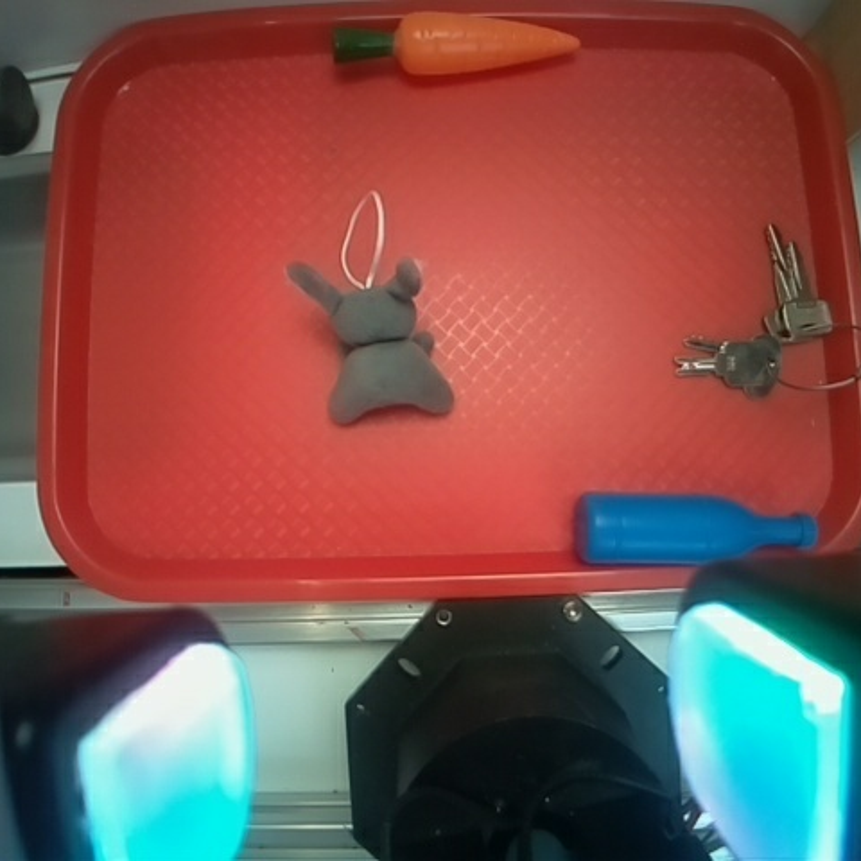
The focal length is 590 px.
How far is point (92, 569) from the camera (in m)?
0.27
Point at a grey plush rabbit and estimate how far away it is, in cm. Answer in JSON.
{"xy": [377, 341], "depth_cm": 26.5}
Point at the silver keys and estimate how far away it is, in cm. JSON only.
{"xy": [768, 332], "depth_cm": 29.8}
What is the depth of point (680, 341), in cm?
29.8
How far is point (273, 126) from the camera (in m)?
0.30
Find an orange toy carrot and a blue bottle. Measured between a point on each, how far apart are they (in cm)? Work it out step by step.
Orange toy carrot: pixel (460, 42), depth ≈ 28.6 cm
Blue bottle: pixel (691, 528), depth ≈ 26.2 cm
Gap across the image ≈ 25.9 cm
Depth gap = 28.6 − 26.2 = 2.4 cm
Straight-line distance = √(gap across the image² + depth gap²) = √(25.9² + 2.4²) = 26.0 cm
